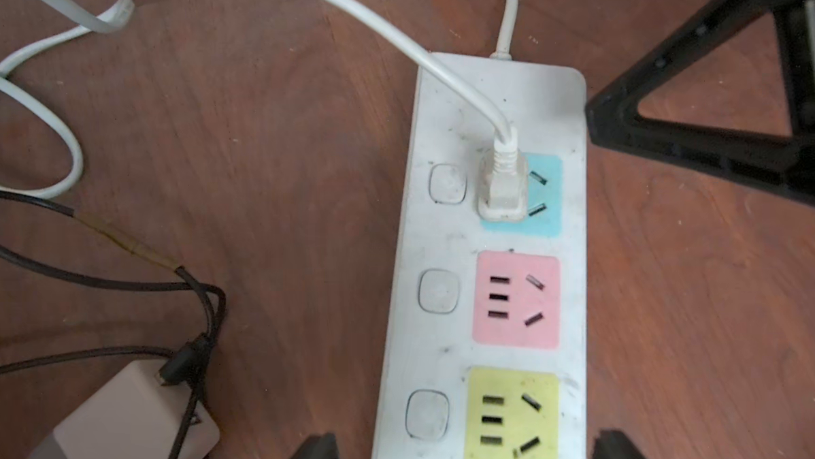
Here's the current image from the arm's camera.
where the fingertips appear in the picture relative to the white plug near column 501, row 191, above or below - below
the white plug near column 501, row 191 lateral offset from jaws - right: 1 centimeter
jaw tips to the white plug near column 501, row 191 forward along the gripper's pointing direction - 9 centimeters
